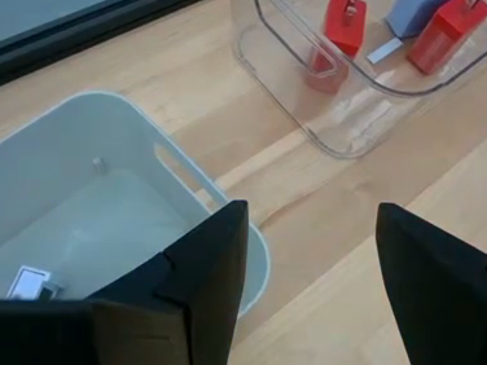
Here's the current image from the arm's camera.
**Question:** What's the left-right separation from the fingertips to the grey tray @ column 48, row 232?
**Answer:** From here, 0.15 m left.

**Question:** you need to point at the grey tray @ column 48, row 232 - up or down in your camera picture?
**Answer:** Go down to aim at the grey tray @ column 48, row 232.

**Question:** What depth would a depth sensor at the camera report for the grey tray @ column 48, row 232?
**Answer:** I'd estimate 0.26 m.

